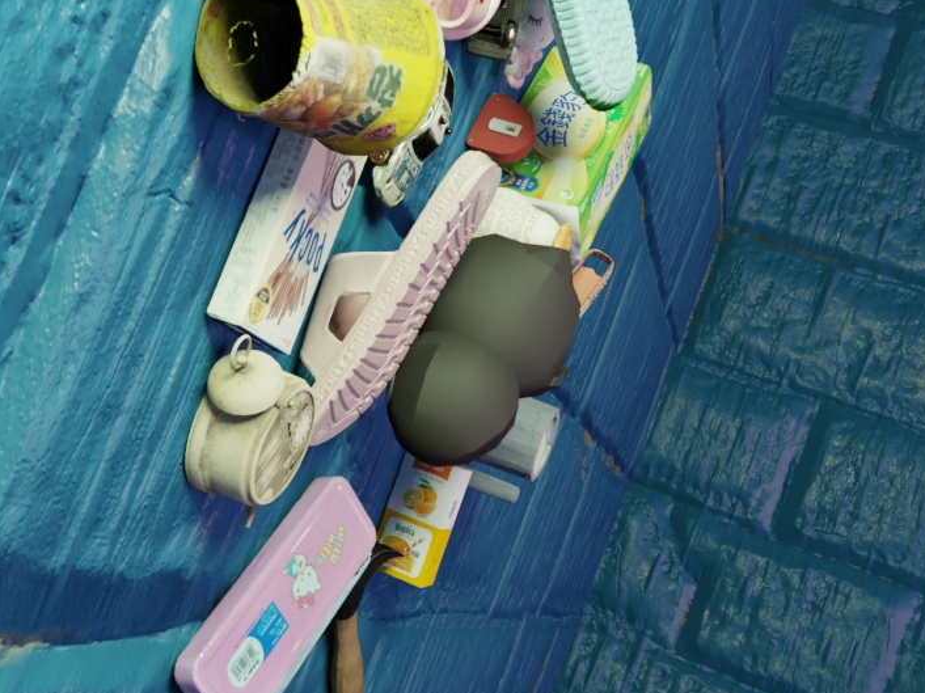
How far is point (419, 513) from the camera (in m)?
1.124
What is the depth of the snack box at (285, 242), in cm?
73.2
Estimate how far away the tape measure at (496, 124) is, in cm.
101.4
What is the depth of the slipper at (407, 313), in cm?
84.7
